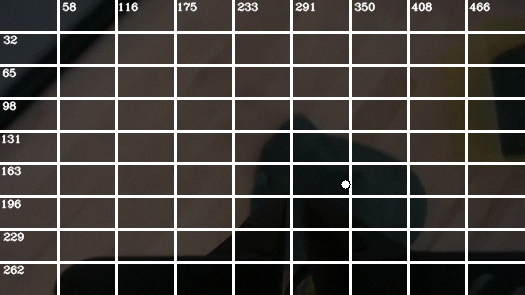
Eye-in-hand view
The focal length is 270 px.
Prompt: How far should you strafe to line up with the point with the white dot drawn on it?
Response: Right: 0.076 meters.

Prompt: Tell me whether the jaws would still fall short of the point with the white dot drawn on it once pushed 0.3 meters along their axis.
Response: Nope.

